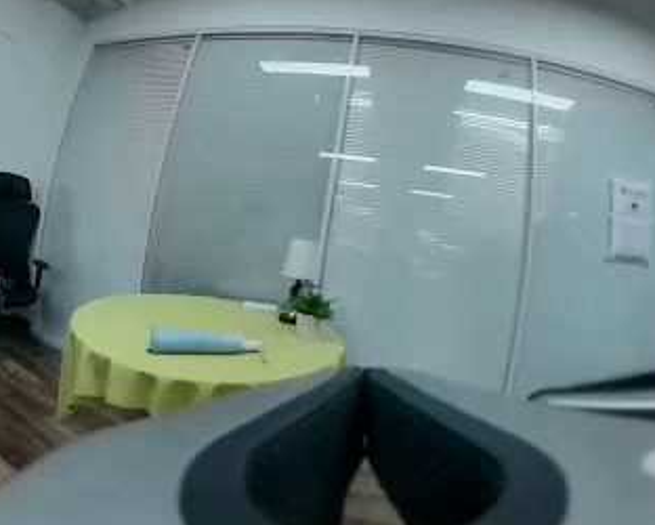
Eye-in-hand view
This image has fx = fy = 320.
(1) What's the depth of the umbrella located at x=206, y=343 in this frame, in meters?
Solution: Around 0.894 m.
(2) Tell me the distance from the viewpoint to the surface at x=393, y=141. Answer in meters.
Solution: Its depth is about 1.589 m.
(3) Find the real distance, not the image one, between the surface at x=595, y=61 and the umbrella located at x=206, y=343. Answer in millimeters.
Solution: Roughly 2570 mm.
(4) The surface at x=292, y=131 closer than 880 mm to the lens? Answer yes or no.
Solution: no
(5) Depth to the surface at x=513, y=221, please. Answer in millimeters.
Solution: Somewhere near 1503 mm.
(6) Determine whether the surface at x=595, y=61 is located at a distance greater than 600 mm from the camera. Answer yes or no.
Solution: yes
